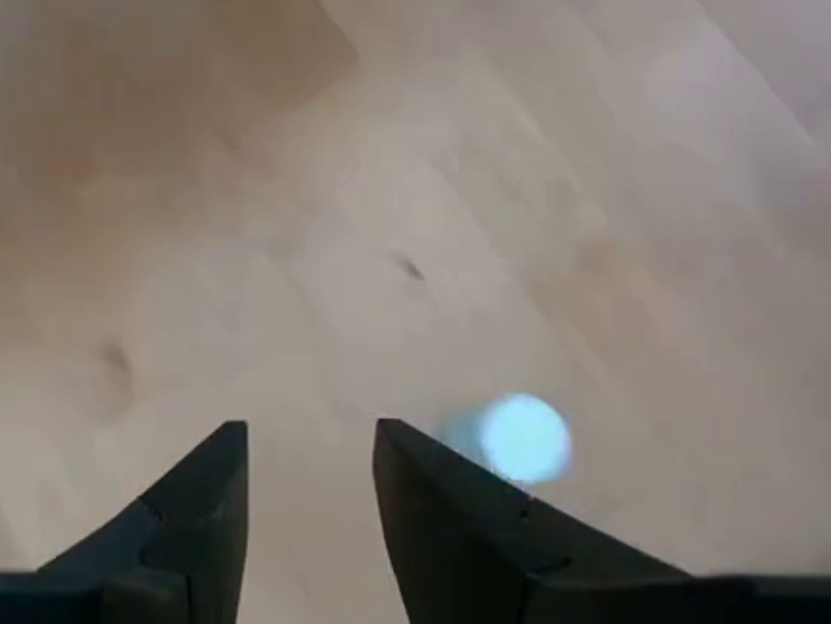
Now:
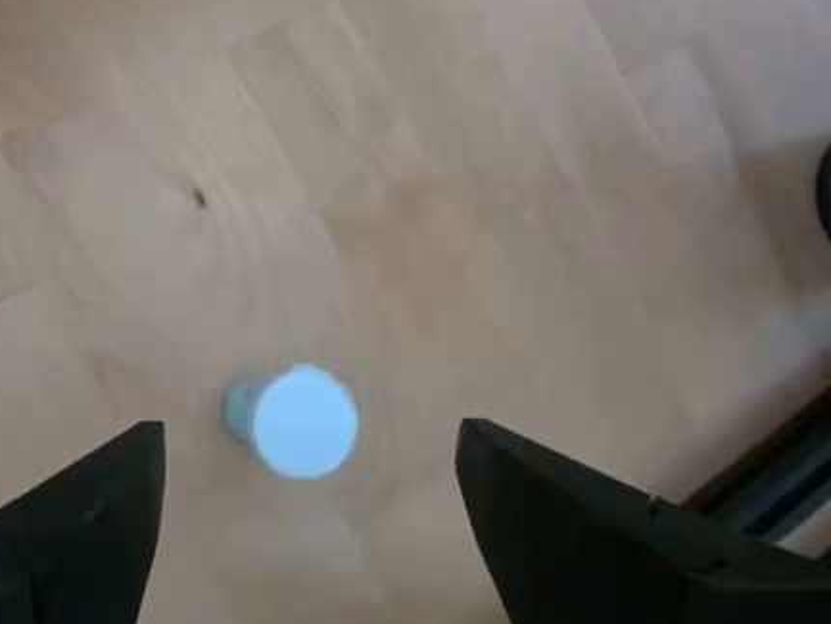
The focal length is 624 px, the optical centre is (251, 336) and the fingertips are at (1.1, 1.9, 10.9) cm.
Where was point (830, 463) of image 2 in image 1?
out of view
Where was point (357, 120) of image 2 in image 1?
[545, 202]
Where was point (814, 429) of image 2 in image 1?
out of view
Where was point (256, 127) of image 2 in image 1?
[458, 215]
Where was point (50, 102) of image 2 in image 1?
[300, 210]
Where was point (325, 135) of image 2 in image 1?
[517, 215]
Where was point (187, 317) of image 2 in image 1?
[410, 365]
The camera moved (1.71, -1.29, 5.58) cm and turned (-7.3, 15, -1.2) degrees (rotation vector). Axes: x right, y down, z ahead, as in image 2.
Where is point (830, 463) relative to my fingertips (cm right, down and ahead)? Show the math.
Same point in image 1: out of view, so can't triangulate
Depth by eye ~ 22.8 cm
Right of the camera ~ 21.4 cm
Down from the camera ~ 4.7 cm
From the fingertips = (right, down, depth) - fingertips = (21.4, 4.7, 22.8) - (1.1, 1.9, 10.9) = (20.3, 2.8, 11.9) cm
Between the fingers? no
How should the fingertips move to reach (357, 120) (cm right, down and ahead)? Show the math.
Same point in image 1: (545, 202)
Lens distortion: small, but there's too little parallax to triangulate reliably
Depth by eye ~ 21.8 cm
Right of the camera = (x - centre x) * depth / focal length = (357 - 251) * 21.8 / 624 = 3.7 cm
Down from the camera = (y - centre y) * depth / focal length = (120 - 336) * 21.8 / 624 = -7.5 cm
From the fingertips = (right, down, depth) - fingertips = (3.7, -7.5, 21.8) - (1.1, 1.9, 10.9) = (2.6, -9.4, 10.9) cm
Between the fingers? no
